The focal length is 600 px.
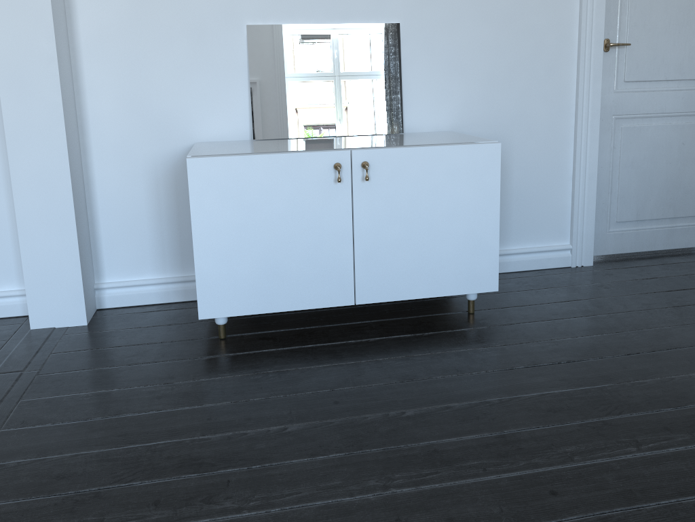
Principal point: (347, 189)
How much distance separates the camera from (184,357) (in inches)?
86.9

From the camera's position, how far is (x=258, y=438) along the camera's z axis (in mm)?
1696

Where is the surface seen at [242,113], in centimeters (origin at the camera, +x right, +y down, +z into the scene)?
(-47, -34, 269)

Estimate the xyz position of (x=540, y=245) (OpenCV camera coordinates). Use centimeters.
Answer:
(100, 29, 308)

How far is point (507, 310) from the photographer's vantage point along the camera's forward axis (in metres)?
2.56

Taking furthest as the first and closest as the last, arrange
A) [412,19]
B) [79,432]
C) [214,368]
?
[412,19] → [214,368] → [79,432]

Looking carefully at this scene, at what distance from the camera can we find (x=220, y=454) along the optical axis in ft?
5.33

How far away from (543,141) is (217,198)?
168 centimetres

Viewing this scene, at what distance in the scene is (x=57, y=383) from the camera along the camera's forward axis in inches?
80.5

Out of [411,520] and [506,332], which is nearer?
[411,520]

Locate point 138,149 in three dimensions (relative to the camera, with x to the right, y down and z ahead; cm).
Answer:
(-92, -18, 264)

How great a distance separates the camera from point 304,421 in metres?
1.77

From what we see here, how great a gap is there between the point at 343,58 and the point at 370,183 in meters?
0.73

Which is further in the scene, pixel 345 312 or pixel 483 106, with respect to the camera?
pixel 483 106

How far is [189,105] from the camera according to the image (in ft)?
8.68

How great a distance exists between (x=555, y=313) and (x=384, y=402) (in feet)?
3.31

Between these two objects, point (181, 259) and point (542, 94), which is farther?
point (542, 94)

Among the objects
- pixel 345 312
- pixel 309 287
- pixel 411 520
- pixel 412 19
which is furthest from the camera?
pixel 412 19

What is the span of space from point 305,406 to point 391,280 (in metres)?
0.67

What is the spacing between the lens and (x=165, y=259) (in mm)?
2743

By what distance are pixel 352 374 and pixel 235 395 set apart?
1.30 feet

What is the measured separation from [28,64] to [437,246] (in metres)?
1.74

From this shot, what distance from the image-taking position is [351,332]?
2382 mm
